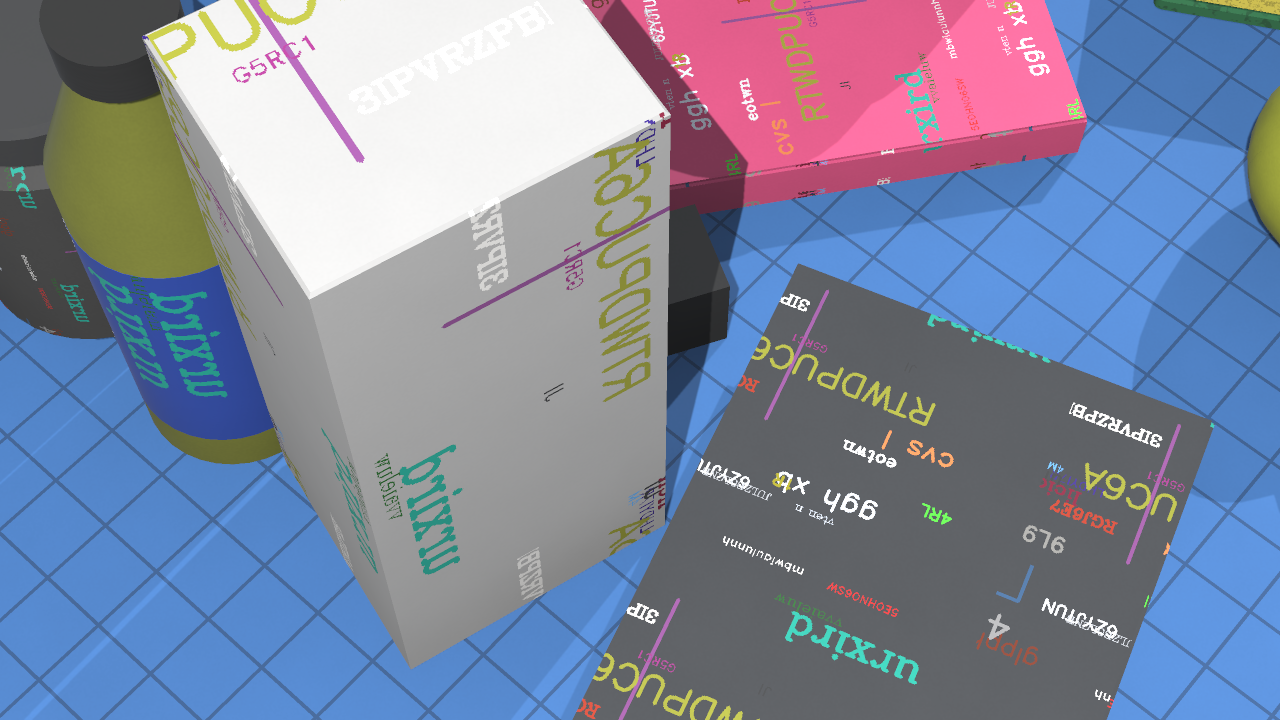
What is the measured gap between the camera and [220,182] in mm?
420

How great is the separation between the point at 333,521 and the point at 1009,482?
0.582ft

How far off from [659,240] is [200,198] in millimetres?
102

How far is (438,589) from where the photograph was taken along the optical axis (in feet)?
1.717

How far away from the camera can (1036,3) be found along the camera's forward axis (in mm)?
641

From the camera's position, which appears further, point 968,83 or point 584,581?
point 968,83

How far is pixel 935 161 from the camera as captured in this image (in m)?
0.624

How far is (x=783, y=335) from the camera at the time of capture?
0.578 metres

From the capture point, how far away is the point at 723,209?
624mm

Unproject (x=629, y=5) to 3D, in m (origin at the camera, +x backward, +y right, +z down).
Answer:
(-0.641, -0.003, -0.108)

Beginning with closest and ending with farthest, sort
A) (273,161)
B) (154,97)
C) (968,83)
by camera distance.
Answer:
(273,161)
(154,97)
(968,83)

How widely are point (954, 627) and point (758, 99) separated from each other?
176mm

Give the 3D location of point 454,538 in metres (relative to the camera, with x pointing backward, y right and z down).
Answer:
(-0.505, -0.044, 0.043)

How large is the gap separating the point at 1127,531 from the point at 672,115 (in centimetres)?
18.1

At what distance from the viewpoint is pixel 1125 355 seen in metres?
0.600

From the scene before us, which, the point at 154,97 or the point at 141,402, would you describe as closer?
the point at 154,97

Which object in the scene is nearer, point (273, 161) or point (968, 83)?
point (273, 161)

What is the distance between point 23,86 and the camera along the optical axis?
52.3 centimetres

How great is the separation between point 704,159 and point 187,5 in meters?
0.177

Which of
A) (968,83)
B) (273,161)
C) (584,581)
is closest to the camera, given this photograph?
(273,161)

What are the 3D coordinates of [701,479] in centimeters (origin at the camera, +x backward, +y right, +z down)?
(-55.6, 1.6, 3.2)

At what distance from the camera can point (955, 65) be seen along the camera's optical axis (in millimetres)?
630

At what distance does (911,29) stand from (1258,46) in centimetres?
11.1
